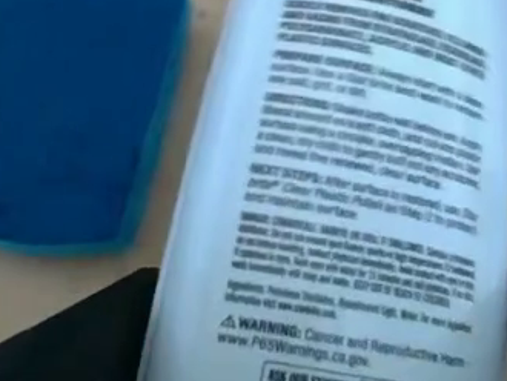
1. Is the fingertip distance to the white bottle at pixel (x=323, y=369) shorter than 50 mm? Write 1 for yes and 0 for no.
1
